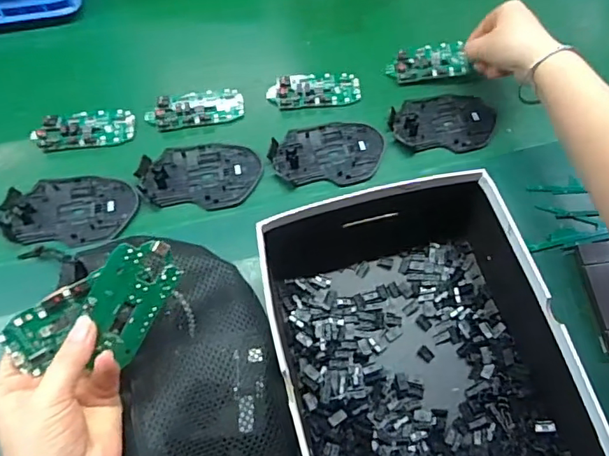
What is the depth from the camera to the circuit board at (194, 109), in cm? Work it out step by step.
Edges: (144, 116), (244, 104)
Actual size parallel to the image plane ≈ 10.7 cm
Size in the image = √((244 - 144)² + (116 - 104)²) = 101 px
Focal length ≈ 500 px
Depth = focal length × actual size / size in the image = 500 × 10.7 / 101 = 53.0 cm
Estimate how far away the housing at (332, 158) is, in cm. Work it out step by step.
Edges: (268, 155), (382, 154)
Actual size parallel to the image plane ≈ 11.8 cm
Size in the image = √((382 - 268)² + (155 - 154)²) = 114 px
Depth = focal length × actual size / size in the image = 500 × 11.8 / 114 = 51.8 cm
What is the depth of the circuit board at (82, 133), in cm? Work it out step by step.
Edges: (30, 135), (135, 125)
Actual size parallel to the image plane ≈ 10.8 cm
Size in the image = √((135 - 30)² + (135 - 125)²) = 105 px
Depth = focal length × actual size / size in the image = 500 × 10.8 / 105 = 51.4 cm
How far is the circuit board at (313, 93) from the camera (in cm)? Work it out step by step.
Edges: (266, 94), (359, 87)
Actual size parallel to the image plane ≈ 10.3 cm
Size in the image = √((359 - 266)² + (94 - 87)²) = 93 px
Depth = focal length × actual size / size in the image = 500 × 10.3 / 93 = 55.4 cm
